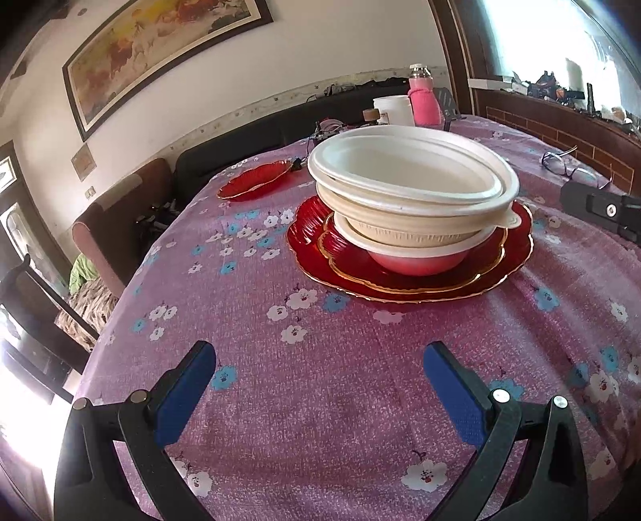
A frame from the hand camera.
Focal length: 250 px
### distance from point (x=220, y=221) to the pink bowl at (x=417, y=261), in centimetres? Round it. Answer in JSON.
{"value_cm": 32}

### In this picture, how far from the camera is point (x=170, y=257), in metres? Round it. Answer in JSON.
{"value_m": 0.34}

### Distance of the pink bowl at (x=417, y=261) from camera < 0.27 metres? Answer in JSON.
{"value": true}

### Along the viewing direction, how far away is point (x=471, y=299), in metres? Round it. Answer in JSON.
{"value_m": 0.15}

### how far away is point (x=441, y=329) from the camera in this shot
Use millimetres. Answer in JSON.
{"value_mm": 147}

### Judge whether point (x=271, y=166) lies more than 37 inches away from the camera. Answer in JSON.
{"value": false}

